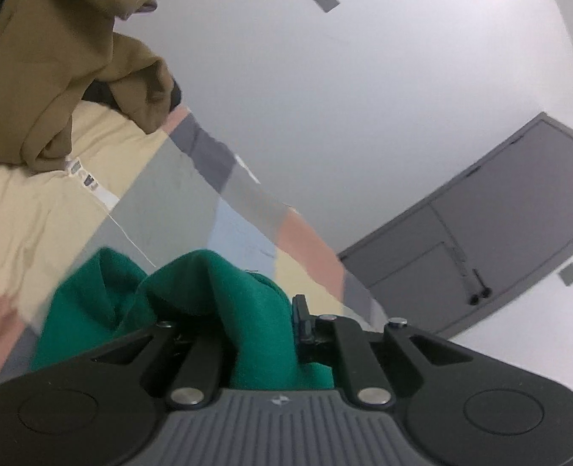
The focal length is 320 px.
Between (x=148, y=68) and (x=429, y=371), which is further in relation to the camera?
(x=148, y=68)

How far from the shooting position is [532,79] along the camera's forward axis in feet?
4.528

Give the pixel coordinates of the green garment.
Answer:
(215, 301)

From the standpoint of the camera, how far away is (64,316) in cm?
24.5

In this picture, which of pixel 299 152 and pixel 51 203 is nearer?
pixel 51 203

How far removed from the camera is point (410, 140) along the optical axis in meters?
1.694

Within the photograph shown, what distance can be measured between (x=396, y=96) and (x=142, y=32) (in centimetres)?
133.7

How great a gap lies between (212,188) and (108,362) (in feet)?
1.971

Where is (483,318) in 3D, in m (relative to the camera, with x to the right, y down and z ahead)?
(0.939, 0.408, 1.259)

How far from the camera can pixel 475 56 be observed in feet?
4.336

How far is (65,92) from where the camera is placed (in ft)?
1.038

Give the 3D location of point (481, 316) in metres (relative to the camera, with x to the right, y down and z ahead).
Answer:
(0.934, 0.402, 1.274)

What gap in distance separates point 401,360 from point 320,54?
155.2cm

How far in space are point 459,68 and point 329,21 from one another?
0.767 m

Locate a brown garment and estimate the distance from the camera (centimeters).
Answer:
(49, 68), 27.5 centimeters

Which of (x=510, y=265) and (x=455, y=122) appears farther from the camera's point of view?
(x=455, y=122)

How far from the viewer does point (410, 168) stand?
1.823 meters

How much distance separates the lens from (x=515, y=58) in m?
1.299

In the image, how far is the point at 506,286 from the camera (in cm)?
125.1
